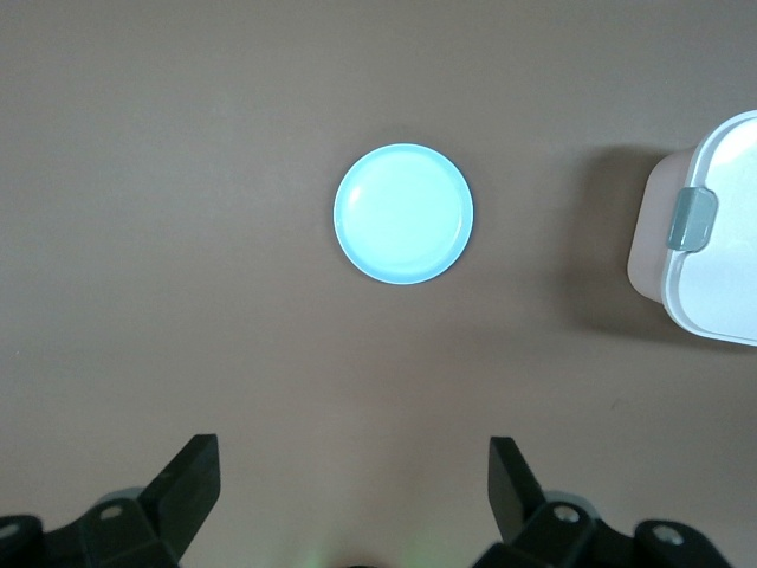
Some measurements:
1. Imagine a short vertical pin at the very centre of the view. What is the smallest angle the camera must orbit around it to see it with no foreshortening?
82°.
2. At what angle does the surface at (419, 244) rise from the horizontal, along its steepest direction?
1°.
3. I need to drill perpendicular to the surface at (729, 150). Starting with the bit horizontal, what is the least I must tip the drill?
89°.
